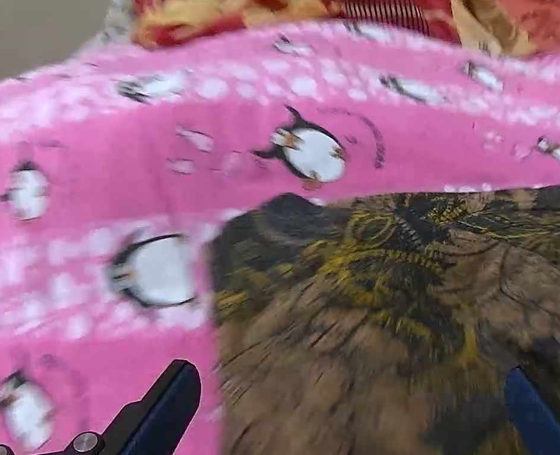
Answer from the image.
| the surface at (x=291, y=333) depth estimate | 15 centimeters |
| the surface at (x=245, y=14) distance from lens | 36 centimeters |
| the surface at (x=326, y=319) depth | 16 centimeters |
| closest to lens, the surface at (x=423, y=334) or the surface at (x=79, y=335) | the surface at (x=423, y=334) |
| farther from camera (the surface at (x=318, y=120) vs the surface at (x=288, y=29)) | the surface at (x=288, y=29) |
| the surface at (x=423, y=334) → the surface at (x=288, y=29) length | 31 centimeters |
